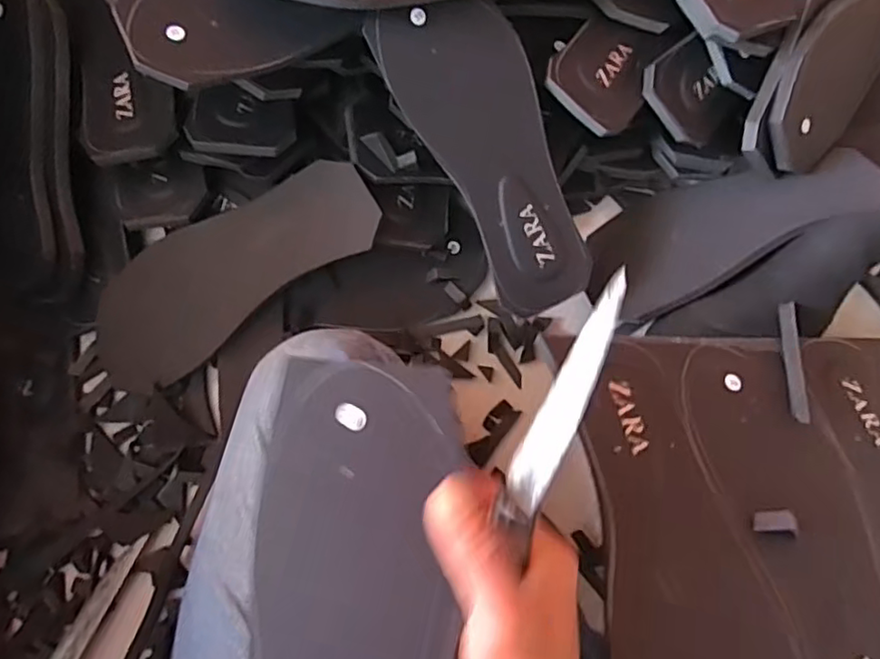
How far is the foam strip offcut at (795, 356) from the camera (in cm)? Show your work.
Edges: (783, 303), (802, 424)
Actual span ~ 8.4 cm
Span in pixels = sqrt((802 - 783)**2 + (424 - 303)**2) = 122 px
Focal length ~ 600 px
Distance from the camera = focal length * actual span / span in pixels = 600 * 8.4 / 122 = 41.3 cm
